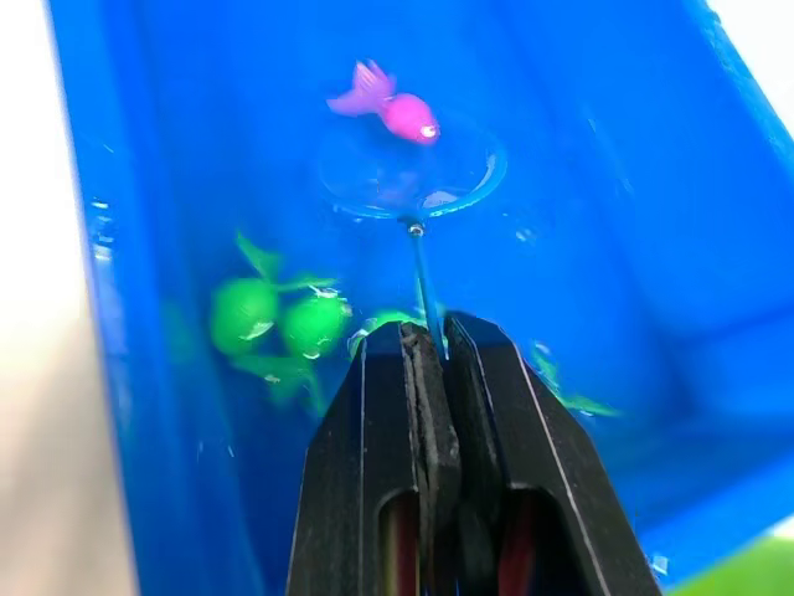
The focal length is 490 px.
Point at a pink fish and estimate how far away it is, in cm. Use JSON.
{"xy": [391, 111], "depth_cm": 17.3}
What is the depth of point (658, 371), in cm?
17.9
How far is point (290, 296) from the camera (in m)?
0.153
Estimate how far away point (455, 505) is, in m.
0.062
